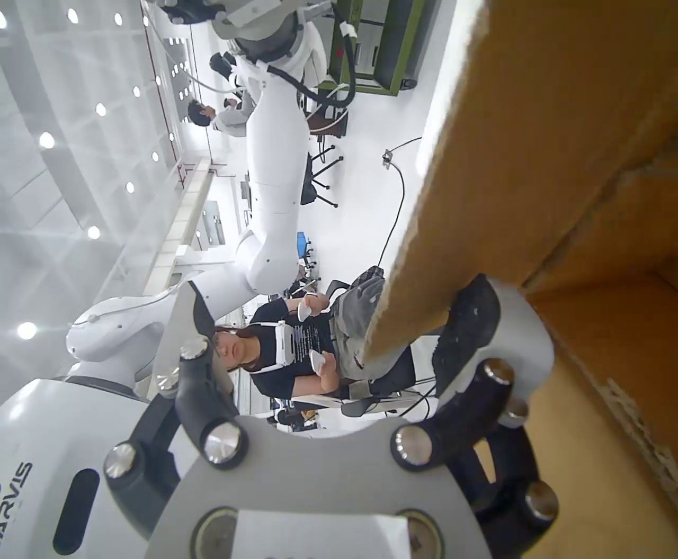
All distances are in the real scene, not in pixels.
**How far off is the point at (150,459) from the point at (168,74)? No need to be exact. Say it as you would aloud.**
Six hundred ninety-seven centimetres.

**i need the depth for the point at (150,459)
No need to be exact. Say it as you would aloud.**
Six centimetres.

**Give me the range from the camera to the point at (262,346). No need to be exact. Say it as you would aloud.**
One hundred five centimetres.

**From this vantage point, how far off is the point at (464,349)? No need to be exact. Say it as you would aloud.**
Eight centimetres.

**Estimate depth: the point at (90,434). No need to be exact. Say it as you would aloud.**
Twenty-four centimetres.

